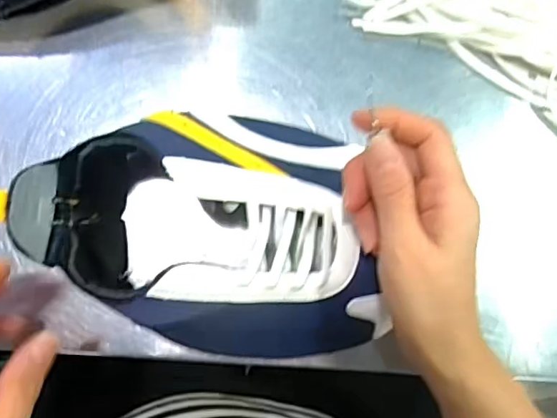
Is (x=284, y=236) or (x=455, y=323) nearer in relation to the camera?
(x=455, y=323)

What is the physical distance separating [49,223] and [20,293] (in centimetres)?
8.0

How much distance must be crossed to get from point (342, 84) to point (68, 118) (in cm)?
18.6

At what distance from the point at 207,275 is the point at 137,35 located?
7.58 inches

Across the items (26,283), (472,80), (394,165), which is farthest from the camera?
(472,80)

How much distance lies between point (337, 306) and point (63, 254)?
0.158 m

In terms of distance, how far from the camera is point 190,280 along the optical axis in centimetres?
28.3

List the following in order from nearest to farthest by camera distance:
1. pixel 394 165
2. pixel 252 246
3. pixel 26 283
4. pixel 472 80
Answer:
pixel 394 165, pixel 252 246, pixel 26 283, pixel 472 80

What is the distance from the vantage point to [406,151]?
284 mm

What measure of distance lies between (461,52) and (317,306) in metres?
0.205

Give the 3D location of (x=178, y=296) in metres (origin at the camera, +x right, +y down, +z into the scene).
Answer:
(-0.052, 0.046, 0.283)

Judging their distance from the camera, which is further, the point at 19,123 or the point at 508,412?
the point at 19,123

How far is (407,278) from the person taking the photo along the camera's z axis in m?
0.264

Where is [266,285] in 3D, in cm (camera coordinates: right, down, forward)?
(-0.7, 4.2, 30.1)

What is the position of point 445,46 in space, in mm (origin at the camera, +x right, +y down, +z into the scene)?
(118, -114, 377)

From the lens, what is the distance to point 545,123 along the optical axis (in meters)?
0.371

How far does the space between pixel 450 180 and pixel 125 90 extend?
0.223m

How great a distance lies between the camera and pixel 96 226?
319 millimetres

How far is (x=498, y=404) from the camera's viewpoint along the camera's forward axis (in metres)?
0.275

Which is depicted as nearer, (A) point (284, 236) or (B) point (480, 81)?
(A) point (284, 236)

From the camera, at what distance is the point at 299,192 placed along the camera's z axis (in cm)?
31.8

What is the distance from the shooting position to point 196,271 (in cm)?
28.4

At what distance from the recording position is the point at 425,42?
14.91 inches
